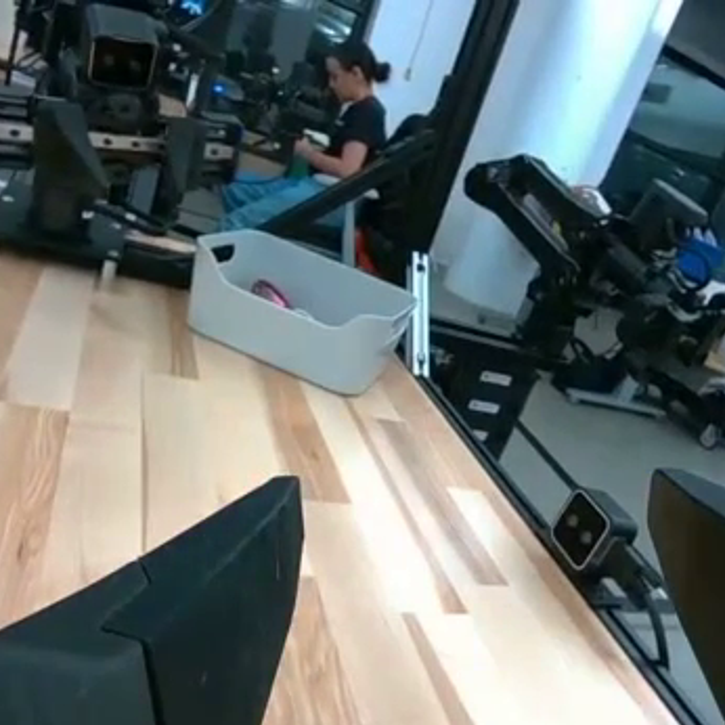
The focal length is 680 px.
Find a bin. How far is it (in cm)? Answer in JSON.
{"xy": [306, 332], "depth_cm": 57.2}
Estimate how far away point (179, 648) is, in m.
0.06
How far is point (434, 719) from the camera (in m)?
0.31
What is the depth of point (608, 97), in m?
4.11
